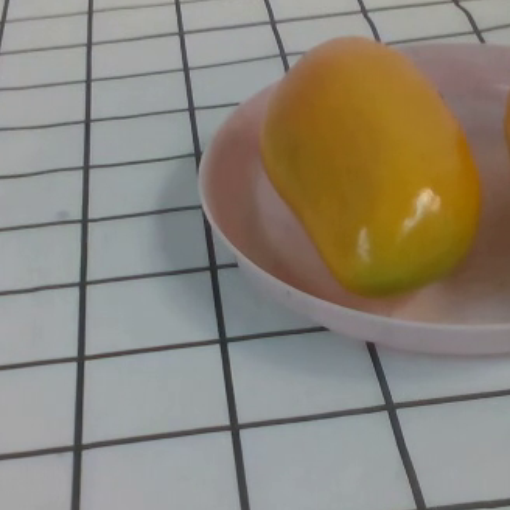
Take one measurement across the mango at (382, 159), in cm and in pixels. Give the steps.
Physical size: about 6.1 cm
Opposite edges: (297, 217), (451, 113)
Apparent size = sqrt((451 - 297)^2 + (217 - 113)^2) = 186 px
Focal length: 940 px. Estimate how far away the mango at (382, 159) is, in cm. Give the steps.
Depth = focal length * physical size / apparent size = 940 * 6.1 / 186 = 30.8 cm
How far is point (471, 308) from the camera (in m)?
0.309
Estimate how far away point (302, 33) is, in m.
0.479
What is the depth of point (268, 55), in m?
0.465
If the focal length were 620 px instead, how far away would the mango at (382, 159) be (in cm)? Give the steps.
Depth = focal length * physical size / apparent size = 620 * 6.1 / 186 = 20.3 cm
